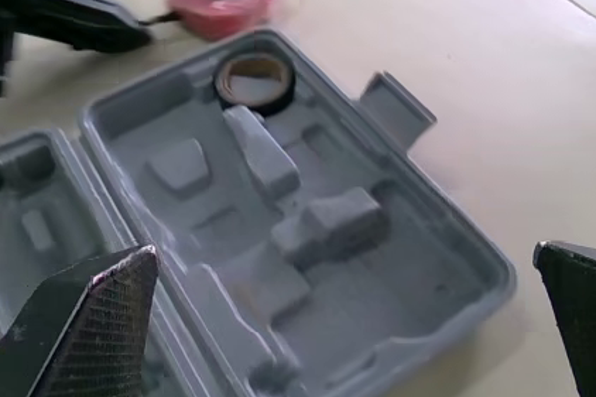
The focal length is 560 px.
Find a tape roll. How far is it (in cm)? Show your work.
Position in the image: (257, 67)
Endpoints: (216, 74), (293, 91)
Size in pixels = √((293 - 216)² + (91 - 74)²) = 79 px
Physical size ≈ 4.3 cm
Distance from the camera = focal length · physical size / size in pixels = 560 · 4.3 / 79 = 30.5 cm
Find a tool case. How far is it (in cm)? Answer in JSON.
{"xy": [322, 269], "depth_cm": 24.2}
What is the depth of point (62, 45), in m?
0.335
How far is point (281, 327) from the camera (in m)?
0.226
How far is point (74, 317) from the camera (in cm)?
6.9
